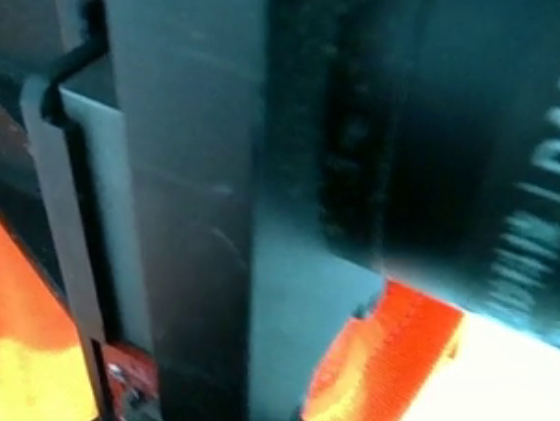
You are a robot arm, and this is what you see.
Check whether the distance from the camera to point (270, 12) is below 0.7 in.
No.
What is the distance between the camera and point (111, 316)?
Around 2.8 in.
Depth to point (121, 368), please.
Around 3.0 in.
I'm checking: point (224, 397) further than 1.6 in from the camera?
Yes.
